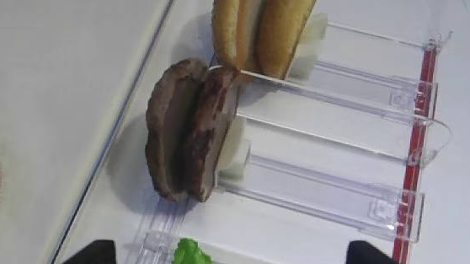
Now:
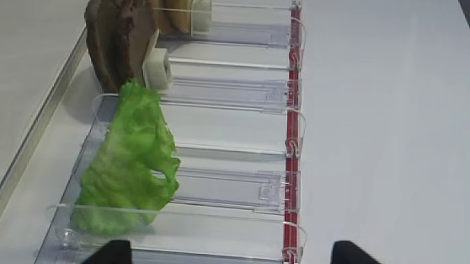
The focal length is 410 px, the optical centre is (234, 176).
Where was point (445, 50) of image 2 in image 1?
out of view
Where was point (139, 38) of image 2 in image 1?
[218, 144]
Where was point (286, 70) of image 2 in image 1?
[403, 163]
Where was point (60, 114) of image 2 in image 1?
[102, 188]
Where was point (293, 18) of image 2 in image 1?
[425, 67]
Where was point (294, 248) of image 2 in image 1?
out of view
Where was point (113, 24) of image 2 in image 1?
[186, 117]
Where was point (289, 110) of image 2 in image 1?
[397, 235]
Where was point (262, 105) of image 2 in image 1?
[362, 220]
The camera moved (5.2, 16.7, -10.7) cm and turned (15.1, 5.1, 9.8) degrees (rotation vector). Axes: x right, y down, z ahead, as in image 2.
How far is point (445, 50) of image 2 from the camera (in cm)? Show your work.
Same point in image 1: out of view, so can't triangulate
Depth ~ 45.4 cm
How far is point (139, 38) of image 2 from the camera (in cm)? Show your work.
Same point in image 1: (218, 144)
Lens distortion: small
Corrected for the turn = (218, 144) rotated by (-15.1, -5.1, -9.8) degrees = (185, 259)
Disparity in y = 259 - 38 = 221 px
Pixels from centre = 259 - 176 = 83 px
Depth = (focal length * move down - pixels from centre * move ahead) / disparity = (410 * 16.7 - 83 * (-10.7)) / 221 = (6847 - (-888.1)) / 221 = 7735.1 / 221 = 35.0 cm
